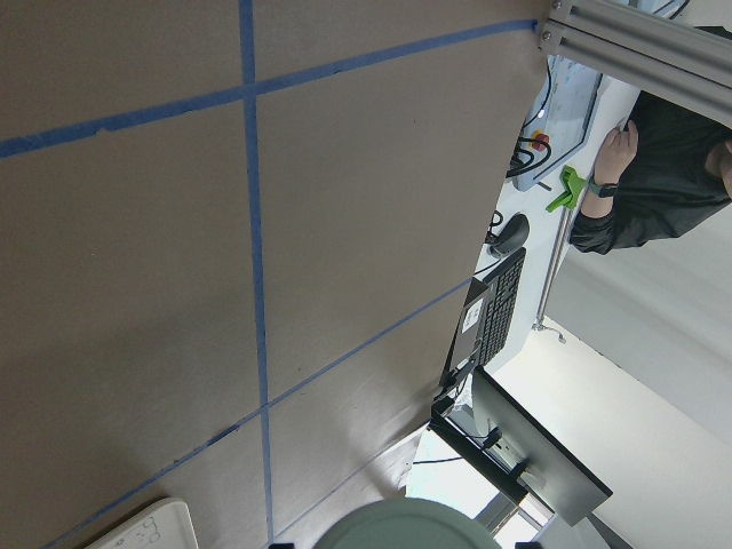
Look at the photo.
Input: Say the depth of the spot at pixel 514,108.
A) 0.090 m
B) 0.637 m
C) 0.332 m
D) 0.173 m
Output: B)
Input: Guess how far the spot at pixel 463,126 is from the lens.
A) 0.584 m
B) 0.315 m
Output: A)
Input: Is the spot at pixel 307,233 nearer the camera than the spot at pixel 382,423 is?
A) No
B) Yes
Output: B)
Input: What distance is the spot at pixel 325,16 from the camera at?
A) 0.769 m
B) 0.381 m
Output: B)
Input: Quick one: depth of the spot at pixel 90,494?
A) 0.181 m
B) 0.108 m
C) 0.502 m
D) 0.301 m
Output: C)
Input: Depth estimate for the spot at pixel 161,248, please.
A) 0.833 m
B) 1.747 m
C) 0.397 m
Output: C)
